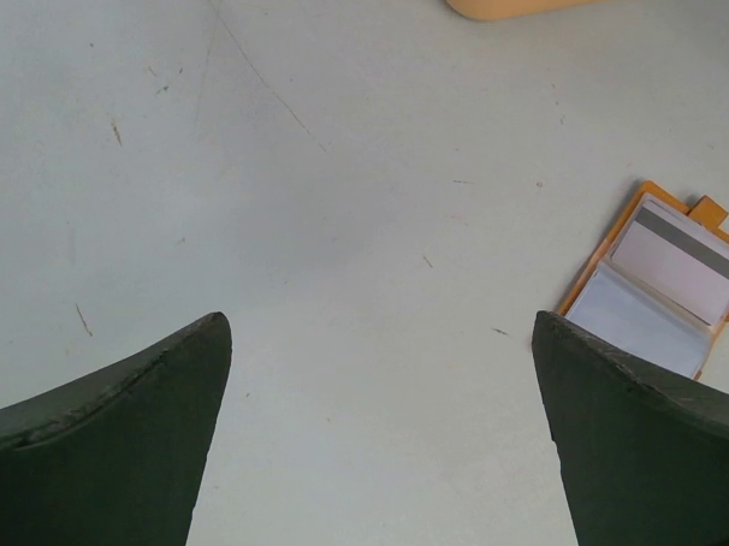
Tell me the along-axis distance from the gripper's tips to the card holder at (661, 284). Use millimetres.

138 millimetres

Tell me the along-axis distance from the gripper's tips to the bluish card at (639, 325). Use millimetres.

111 millimetres

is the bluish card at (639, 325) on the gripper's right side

yep

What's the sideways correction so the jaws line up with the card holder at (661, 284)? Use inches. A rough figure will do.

8 inches right

